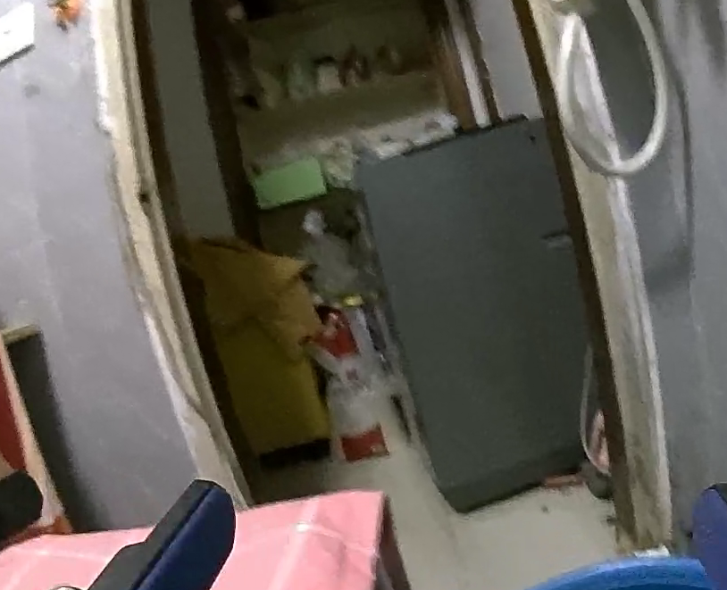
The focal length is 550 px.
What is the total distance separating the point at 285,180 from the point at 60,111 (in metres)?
1.17

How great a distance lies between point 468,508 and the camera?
49.26 inches

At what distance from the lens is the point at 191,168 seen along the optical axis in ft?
6.57

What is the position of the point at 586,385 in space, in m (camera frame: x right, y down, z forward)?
(0.513, 0.209, 1.185)

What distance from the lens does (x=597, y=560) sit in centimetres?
92.0

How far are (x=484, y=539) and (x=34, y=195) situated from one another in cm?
114.6

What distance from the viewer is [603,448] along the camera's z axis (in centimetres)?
113.1

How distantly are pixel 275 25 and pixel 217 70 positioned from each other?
293 millimetres

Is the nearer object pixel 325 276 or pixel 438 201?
pixel 438 201

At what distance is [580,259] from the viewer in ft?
2.95

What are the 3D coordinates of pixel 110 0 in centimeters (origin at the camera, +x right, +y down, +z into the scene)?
(-44.6, -49.2, 75.9)

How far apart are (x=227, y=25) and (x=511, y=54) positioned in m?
1.17

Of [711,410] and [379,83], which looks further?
[379,83]

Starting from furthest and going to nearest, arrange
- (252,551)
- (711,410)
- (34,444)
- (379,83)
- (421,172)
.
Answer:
1. (379,83)
2. (421,172)
3. (711,410)
4. (34,444)
5. (252,551)

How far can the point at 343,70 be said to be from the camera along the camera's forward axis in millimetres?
2017

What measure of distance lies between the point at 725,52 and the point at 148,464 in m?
1.05

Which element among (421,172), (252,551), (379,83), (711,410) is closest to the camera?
(252,551)

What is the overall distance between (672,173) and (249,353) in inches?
54.24

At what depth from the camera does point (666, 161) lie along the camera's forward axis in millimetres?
753

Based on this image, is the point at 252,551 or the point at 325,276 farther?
the point at 325,276

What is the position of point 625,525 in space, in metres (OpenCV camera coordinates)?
(0.516, 0.467, 0.943)

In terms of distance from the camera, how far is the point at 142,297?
2.669 ft

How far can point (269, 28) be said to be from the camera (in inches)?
78.68
